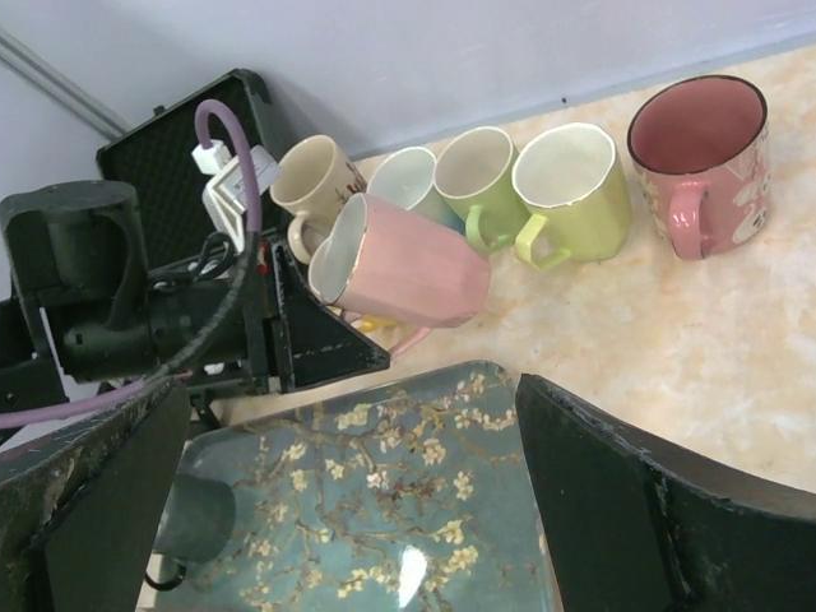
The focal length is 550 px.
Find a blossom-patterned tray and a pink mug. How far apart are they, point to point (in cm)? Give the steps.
Blossom-patterned tray: pixel (379, 478), depth ≈ 53.6 cm
Pink mug: pixel (400, 270), depth ≈ 36.8 cm
Difference in the image plane ≈ 19.0 cm
Depth difference = 53.6 - 36.8 = 16.8 cm
Distance = √(difference in the image plane² + depth difference²) = √(19.0² + 16.8²) = 25.4 cm
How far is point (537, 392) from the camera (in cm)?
13.4
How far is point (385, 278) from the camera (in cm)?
36.6
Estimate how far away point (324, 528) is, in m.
0.545
